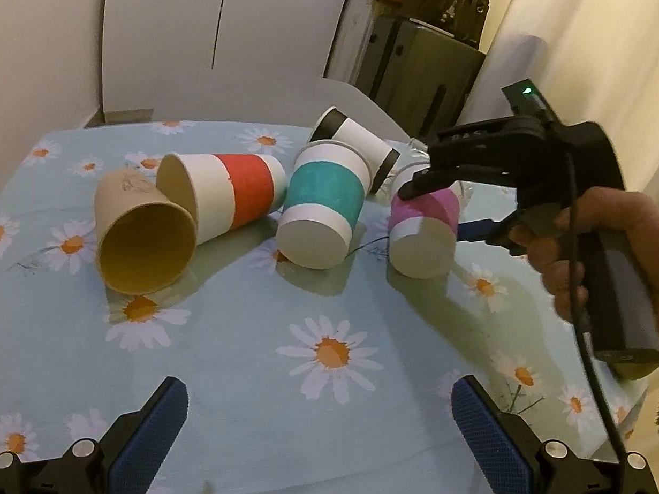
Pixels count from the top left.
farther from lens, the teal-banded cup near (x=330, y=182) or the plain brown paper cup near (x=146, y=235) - The teal-banded cup.
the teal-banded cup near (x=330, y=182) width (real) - 2.2 in.
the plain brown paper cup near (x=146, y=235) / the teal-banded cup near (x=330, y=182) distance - 5.5 in.
